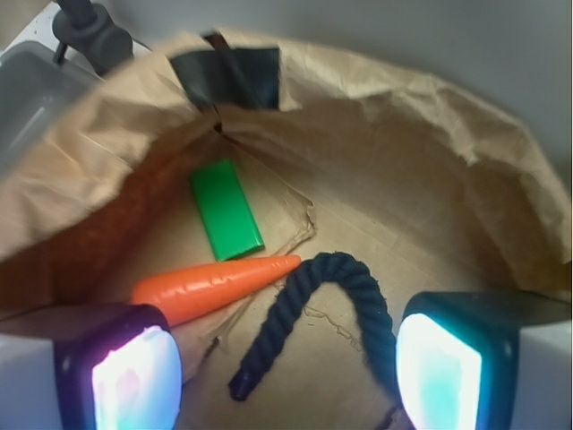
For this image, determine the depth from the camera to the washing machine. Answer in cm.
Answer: I can't find the washing machine in this picture.
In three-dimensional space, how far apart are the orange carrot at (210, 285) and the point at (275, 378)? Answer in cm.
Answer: 6.6 cm
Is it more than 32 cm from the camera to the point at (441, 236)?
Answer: no
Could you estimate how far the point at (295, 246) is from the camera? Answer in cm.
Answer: 18.6 cm
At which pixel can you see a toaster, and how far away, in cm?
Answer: I don't see any toaster in this image.
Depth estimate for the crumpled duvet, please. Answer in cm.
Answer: This photo doesn't show any crumpled duvet.
